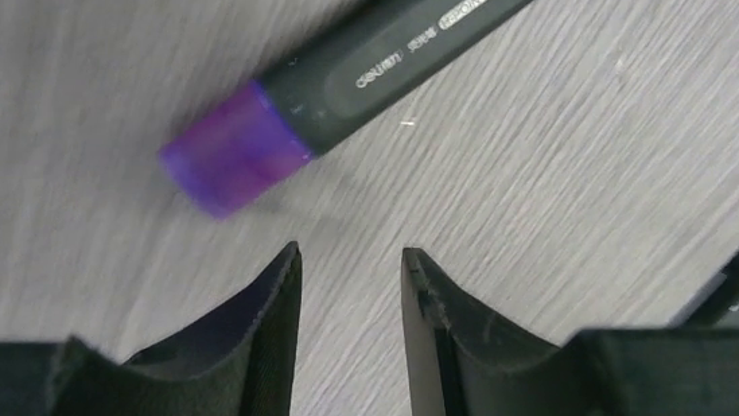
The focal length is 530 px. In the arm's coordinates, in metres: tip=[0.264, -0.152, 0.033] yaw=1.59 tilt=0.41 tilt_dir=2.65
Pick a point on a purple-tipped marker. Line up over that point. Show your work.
Purple-tipped marker: at (290, 116)
Where the gripper would land: (341, 213)
Error right in the picture ≈ -0.015 m
Error up in the picture ≈ 0.041 m
Picture right, in the arm's axes = (cos(yaw), sin(yaw)) = (cos(1.59), sin(1.59)) = (-0.019, 1.000)
Picture up, in the arm's axes = (-sin(yaw), cos(yaw)) = (-1.000, -0.019)
Move = error right * picture right + error up * picture up = -0.015 * (-0.019, 1.000) + 0.041 * (-1.000, -0.019) = (-0.041, -0.016) m
New position = tip + move = (0.264, -0.152) + (-0.041, -0.016) = (0.223, -0.168) m
Length of the move = sqrt((-0.041)^2 + (-0.016)^2) = 0.044 m
Lined up before moving (within 0.02 m)? 0.044 >= 0.02, so no
